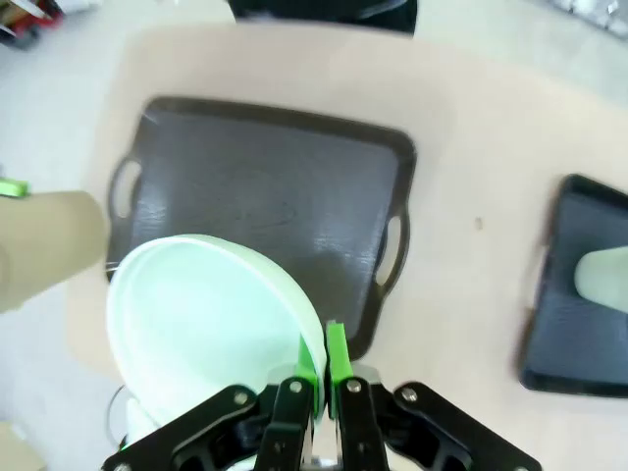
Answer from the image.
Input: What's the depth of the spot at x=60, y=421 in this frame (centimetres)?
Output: 144 cm.
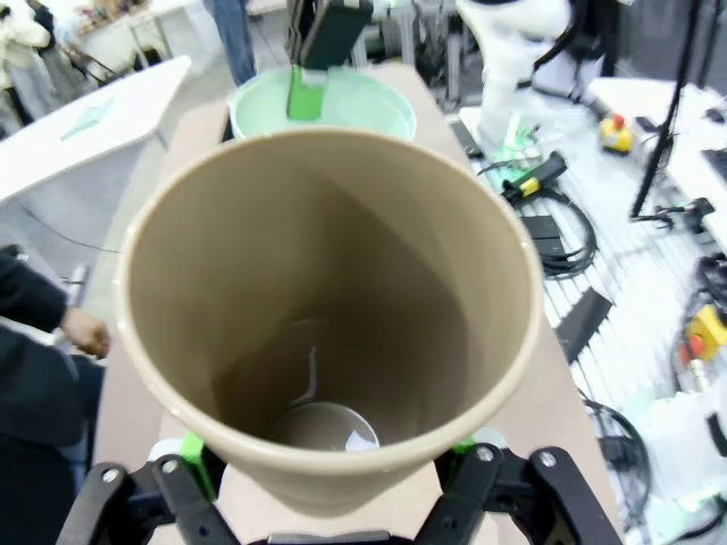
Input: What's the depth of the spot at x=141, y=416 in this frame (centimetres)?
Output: 46 cm.
